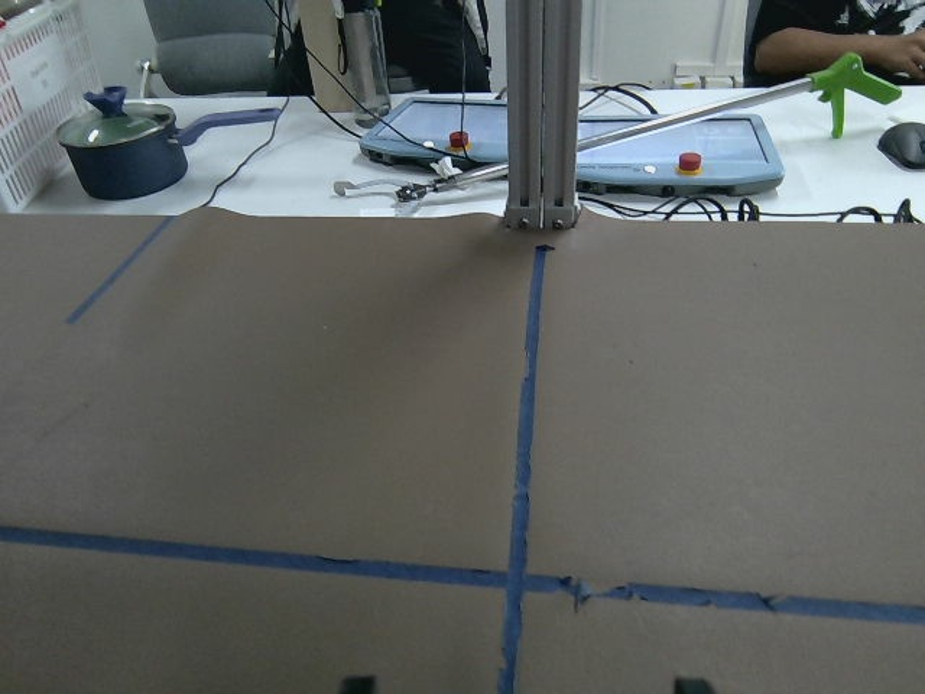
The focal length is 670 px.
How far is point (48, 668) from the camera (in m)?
0.34
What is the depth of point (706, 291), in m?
0.56
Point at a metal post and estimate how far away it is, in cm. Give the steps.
Location: (544, 116)
Opposite edges: (508, 115), (578, 115)
Size in pixels = 578 - 508 = 70 px
Actual size ~ 5.9 cm
Depth = focal length * actual size / size in pixels = 670 * 5.9 / 70 = 56.5 cm
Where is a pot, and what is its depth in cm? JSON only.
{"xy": [125, 145], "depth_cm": 95.8}
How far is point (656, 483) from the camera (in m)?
0.41
